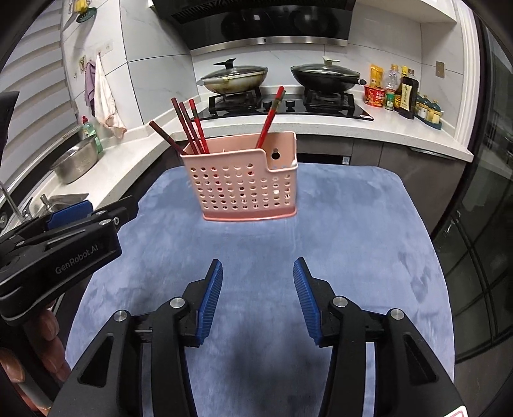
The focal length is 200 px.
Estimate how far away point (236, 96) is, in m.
0.83
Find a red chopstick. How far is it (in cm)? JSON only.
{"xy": [280, 93], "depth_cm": 25.5}
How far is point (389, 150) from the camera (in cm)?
59.4
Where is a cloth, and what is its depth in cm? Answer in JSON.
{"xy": [358, 232], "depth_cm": 33.0}
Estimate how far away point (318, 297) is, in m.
0.08
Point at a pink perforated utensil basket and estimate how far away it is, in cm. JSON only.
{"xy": [239, 183], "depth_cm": 32.2}
